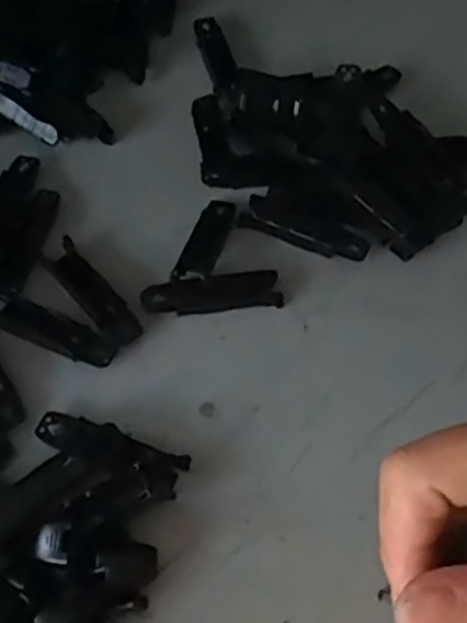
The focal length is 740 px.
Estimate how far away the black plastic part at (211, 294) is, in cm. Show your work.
Edge pixels: (142, 305), (281, 292)
Physical span ≈ 6.5 cm
Span in pixels = √((281 − 142)² + (305 − 292)²) = 140 px
Distance = focal length × physical span / span in pixels = 740 × 6.5 / 140 = 34.4 cm
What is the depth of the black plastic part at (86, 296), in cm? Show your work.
Edge pixels: (41, 252), (122, 346)
Physical span ≈ 5.8 cm
Span in pixels = √((122 − 41)² + (346 − 252)²) = 124 px
Distance = focal length × physical span / span in pixels = 740 × 5.8 / 124 = 34.6 cm
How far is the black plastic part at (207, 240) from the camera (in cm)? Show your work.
Edge pixels: (218, 200), (179, 279)
Physical span ≈ 4.3 cm
Span in pixels = √((218 − 179)² + (279 − 200)²) = 88 px
Distance = focal length × physical span / span in pixels = 740 × 4.3 / 88 = 36.2 cm
